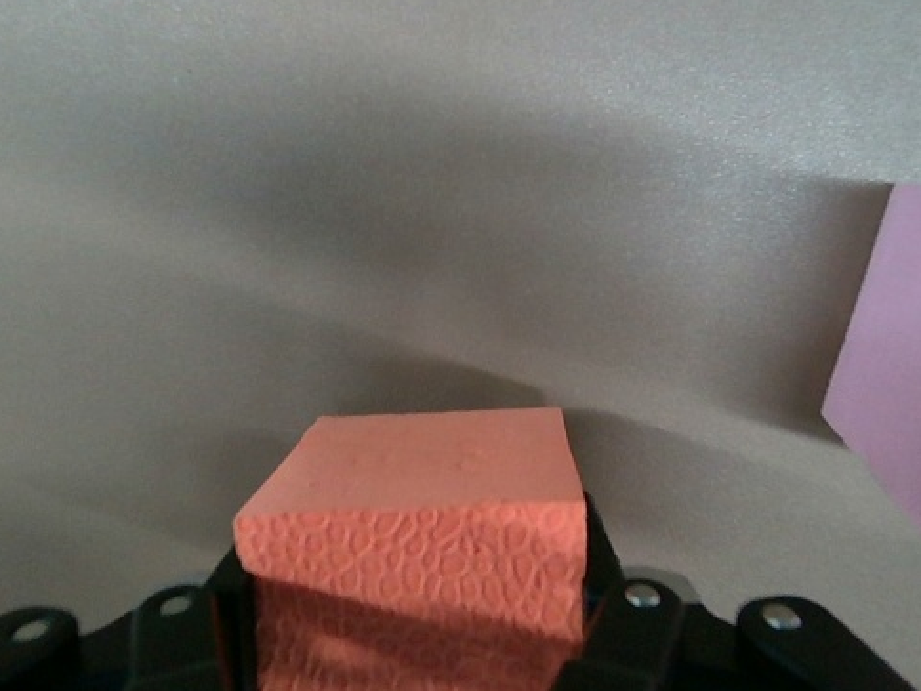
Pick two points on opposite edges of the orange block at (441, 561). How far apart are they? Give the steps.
True span ≈ 5.7 cm
Opposite edges: (248, 571), (583, 554)
Apparent span = √((583 - 248)² + (571 - 554)²) = 335 px
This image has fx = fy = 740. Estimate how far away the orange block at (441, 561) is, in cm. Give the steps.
Depth = focal length · true span / apparent span = 740 · 5.7 / 335 = 12.6 cm
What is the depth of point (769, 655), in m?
0.10
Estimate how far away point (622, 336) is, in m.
0.18
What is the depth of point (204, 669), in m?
0.09
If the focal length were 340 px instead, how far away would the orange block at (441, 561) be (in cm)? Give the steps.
Depth = focal length · true span / apparent span = 340 · 5.7 / 335 = 5.8 cm
